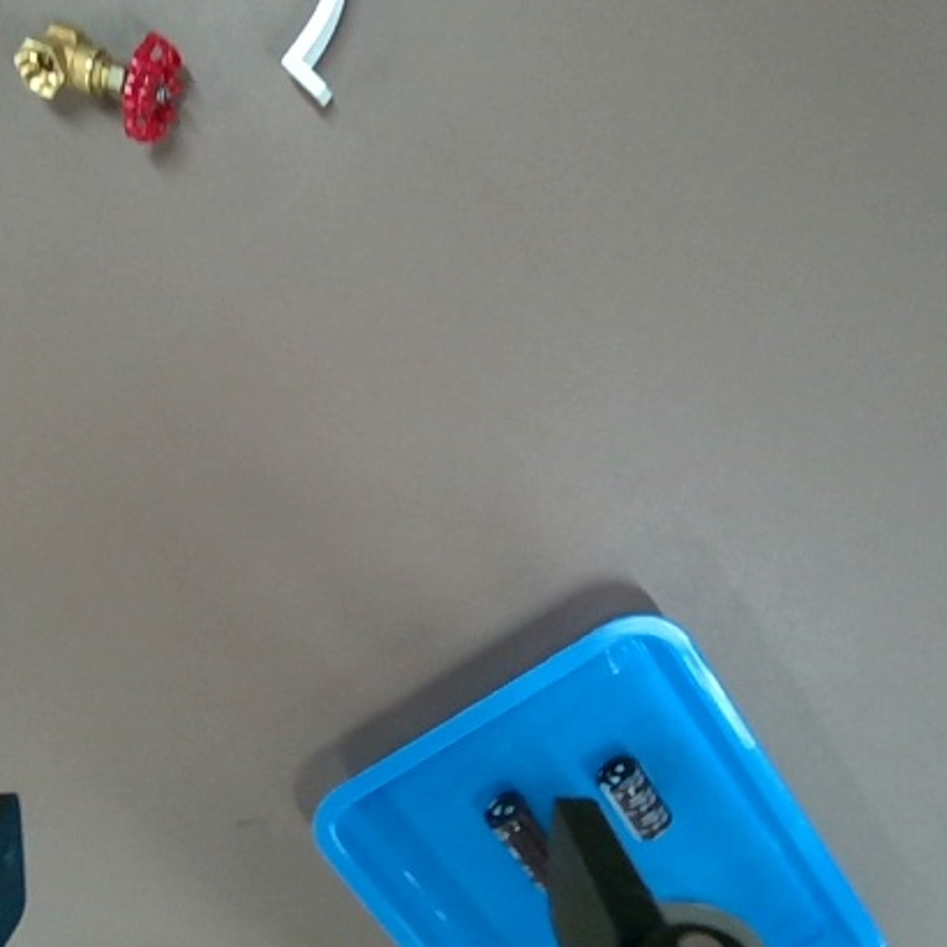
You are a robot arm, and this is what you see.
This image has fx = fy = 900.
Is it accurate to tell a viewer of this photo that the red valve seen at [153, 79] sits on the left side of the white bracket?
yes
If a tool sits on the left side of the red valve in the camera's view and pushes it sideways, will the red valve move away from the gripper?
no
